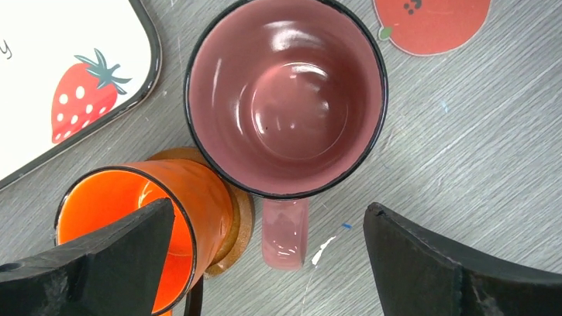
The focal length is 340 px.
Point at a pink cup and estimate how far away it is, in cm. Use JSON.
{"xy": [285, 84], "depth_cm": 24.8}
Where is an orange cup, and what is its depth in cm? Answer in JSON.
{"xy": [118, 188], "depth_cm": 22.1}
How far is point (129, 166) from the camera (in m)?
0.183
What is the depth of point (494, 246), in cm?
24.9
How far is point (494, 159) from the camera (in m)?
0.242
